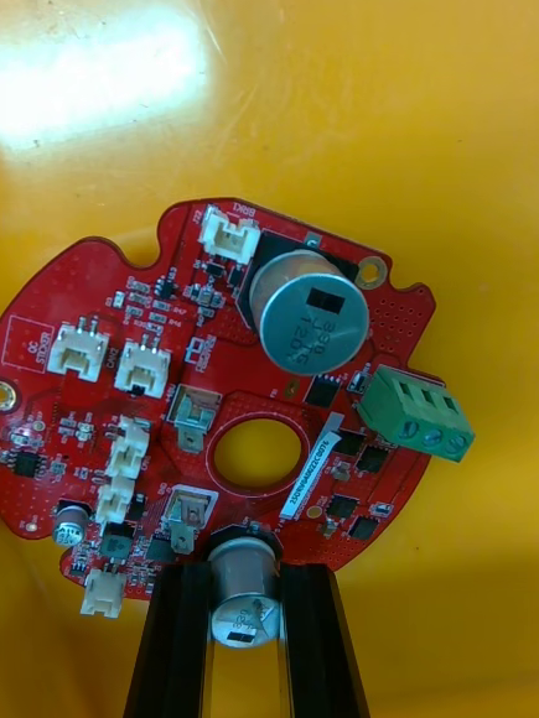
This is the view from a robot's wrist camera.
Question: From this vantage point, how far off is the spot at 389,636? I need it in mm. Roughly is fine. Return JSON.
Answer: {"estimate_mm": 127}

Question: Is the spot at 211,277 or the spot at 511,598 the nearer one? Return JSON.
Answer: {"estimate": "spot at 211,277"}

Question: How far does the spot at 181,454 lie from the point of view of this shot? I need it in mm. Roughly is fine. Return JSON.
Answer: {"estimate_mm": 98}

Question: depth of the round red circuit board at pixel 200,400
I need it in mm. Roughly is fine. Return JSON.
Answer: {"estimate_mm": 94}

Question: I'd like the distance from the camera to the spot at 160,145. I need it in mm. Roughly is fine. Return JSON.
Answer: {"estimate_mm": 84}

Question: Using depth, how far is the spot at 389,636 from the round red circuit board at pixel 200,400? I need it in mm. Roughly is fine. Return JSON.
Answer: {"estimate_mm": 85}

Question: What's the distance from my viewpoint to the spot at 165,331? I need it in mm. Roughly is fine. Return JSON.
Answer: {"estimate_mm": 87}

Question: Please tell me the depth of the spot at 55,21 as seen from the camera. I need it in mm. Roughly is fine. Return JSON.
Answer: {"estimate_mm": 77}

